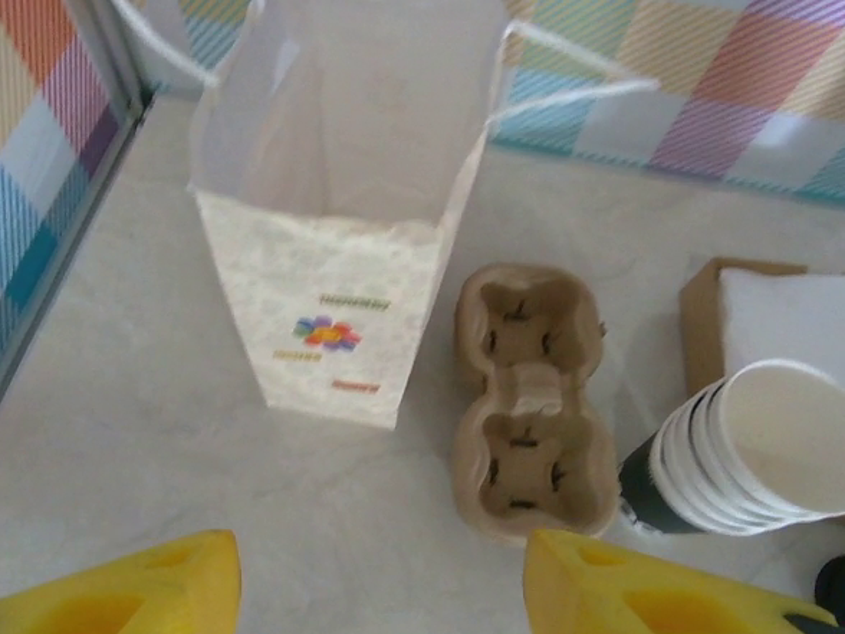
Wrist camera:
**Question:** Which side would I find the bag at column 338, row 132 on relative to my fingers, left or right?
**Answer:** It's left for the bag at column 338, row 132.

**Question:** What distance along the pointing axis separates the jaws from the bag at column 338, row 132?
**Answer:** About 43.7 cm along the axis.

